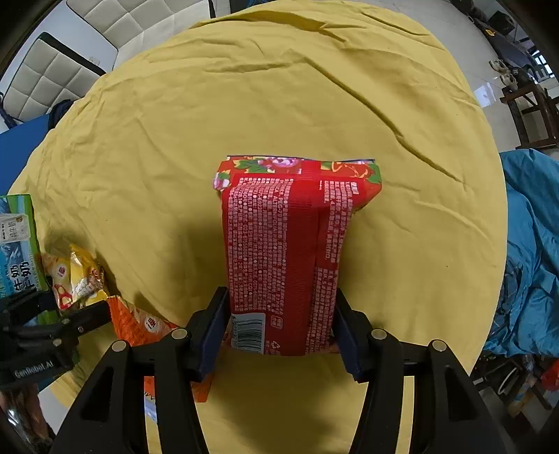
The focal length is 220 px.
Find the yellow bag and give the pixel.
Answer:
(75, 276)

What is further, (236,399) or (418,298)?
(236,399)

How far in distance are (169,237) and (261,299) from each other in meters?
0.070

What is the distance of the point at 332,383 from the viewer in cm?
11.9

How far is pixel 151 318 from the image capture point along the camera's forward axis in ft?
0.375

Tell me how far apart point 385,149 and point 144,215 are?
0.146 m

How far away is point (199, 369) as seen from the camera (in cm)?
6.0

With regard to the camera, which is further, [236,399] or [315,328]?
[236,399]

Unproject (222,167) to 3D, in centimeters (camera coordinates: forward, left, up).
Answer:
(8.4, 2.3, 2.8)

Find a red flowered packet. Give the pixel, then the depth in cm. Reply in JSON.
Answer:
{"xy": [287, 251], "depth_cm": 8.2}

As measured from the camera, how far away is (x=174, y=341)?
2.62 inches

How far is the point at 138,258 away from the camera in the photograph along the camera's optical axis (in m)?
0.124

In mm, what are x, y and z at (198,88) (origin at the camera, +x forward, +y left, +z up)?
(103, 48, 91)

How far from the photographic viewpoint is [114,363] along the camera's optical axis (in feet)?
0.163

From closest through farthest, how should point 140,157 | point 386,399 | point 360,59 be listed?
point 386,399 → point 360,59 → point 140,157

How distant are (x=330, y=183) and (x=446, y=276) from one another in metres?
0.089

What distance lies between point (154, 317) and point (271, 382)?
0.294 feet

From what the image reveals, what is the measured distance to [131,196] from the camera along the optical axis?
4.67 inches

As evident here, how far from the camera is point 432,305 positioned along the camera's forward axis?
9.8cm
